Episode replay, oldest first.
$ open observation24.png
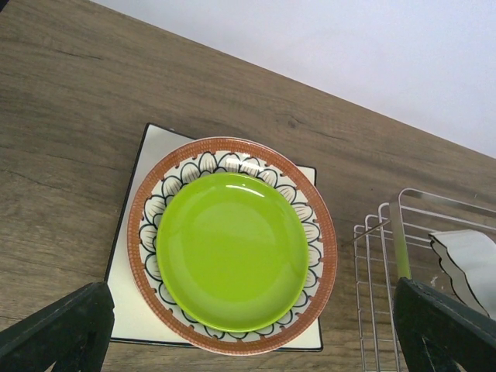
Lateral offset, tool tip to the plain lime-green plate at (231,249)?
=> 0.8 inches left.
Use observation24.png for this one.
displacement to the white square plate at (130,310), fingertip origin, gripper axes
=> 4.0 inches left, 5.0 inches down, 4.5 inches forward.
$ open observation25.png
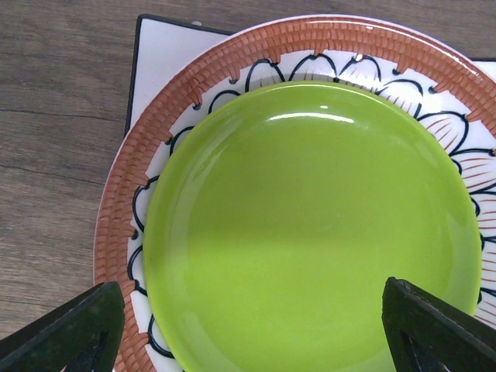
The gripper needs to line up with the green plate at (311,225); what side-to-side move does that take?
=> 1.1 inches right.
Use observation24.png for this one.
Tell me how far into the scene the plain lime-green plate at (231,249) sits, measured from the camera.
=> 11.7 inches.
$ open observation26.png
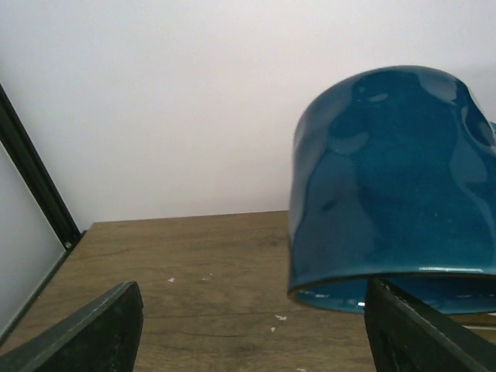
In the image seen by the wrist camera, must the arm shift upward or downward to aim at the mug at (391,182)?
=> Up.
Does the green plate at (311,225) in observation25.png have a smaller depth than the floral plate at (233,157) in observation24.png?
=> Yes.
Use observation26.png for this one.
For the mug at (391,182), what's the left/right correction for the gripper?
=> 1.6 inches right.
